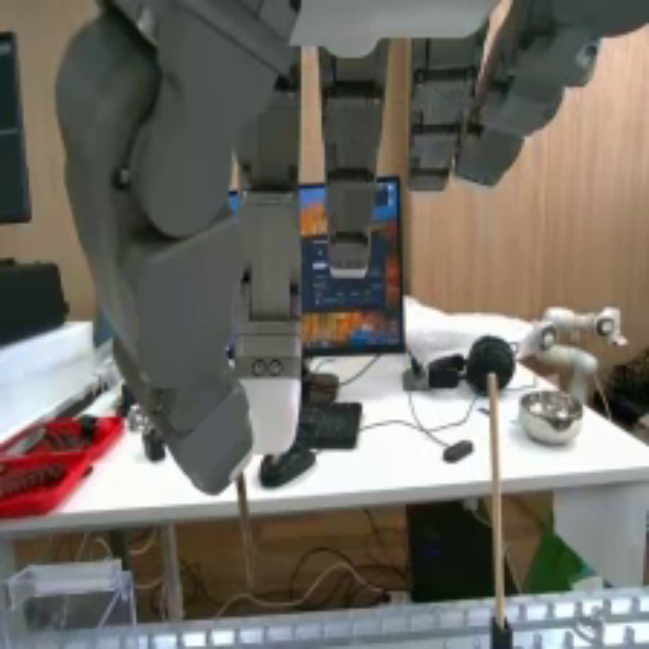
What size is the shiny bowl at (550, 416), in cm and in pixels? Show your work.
Physical size ≈ 9.6 cm
Edge pixels: (550, 392), (550, 444)
Size in the image = 444 - 392 = 52 px
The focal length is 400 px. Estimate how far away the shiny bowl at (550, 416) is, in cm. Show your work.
Distance = focal length · physical size / size in the image = 400 · 9.6 / 52 = 73.8 cm
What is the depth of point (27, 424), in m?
0.96
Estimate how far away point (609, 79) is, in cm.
247.5
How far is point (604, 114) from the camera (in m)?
2.49
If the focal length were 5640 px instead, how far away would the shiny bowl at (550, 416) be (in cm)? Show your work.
Distance = focal length · physical size / size in the image = 5640 · 9.6 / 52 = 1041.2 cm
